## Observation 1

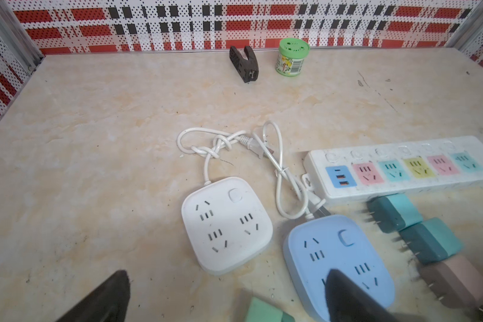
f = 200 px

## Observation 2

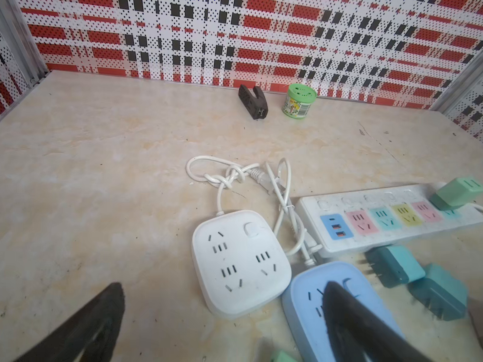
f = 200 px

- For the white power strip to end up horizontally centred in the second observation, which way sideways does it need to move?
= left
